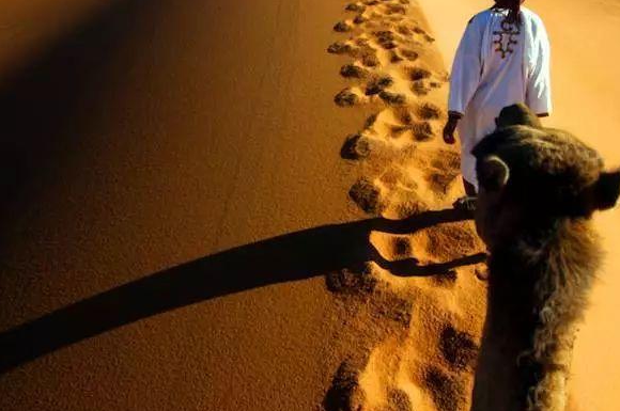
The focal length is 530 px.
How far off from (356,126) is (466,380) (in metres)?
1.94

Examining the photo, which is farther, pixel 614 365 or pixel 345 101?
pixel 345 101

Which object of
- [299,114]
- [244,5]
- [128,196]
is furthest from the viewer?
[244,5]

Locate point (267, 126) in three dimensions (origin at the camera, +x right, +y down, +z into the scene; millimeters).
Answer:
(-282, -537, 3561)

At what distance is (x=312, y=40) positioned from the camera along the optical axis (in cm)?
472

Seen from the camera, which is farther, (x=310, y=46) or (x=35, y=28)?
(x=35, y=28)

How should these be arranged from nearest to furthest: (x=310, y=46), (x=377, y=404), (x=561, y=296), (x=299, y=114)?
(x=561, y=296), (x=377, y=404), (x=299, y=114), (x=310, y=46)

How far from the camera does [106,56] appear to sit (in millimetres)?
4850

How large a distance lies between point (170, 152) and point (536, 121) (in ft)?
8.07

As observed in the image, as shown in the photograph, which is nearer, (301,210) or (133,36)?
(301,210)

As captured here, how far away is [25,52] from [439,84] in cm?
417

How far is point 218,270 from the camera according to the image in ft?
8.32

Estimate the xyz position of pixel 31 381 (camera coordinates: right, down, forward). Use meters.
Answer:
(-1.05, 0.66, 2.09)

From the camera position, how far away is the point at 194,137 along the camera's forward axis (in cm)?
350

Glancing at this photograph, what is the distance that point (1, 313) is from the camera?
2.40 meters

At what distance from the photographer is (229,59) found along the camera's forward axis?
444 centimetres

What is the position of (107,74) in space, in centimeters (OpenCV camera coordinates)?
(-171, -112, 448)

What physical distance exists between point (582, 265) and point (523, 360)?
249mm

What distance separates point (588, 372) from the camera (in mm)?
2164

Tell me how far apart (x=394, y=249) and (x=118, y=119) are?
90.5 inches

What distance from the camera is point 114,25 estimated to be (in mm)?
5607

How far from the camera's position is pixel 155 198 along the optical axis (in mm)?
3010

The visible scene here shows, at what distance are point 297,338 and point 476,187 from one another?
1222mm
